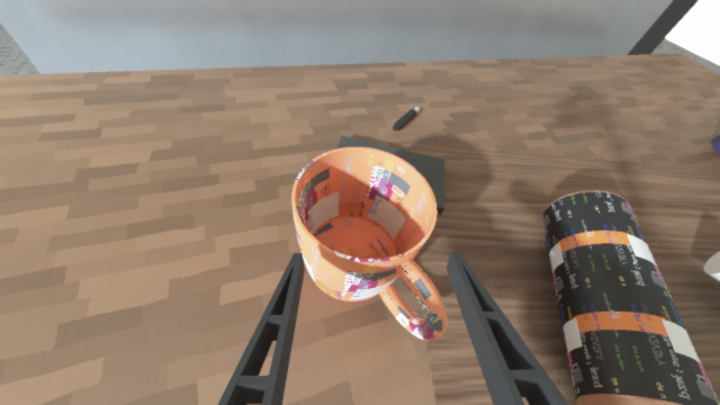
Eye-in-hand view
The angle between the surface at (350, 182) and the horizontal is 86°.
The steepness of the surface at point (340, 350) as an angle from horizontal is 0°.
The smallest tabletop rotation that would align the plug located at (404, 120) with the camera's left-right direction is 54°.
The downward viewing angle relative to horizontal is 51°.
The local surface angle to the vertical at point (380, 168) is 2°.
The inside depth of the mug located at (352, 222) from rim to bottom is 6.4 cm.
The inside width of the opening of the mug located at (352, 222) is 7.2 cm.
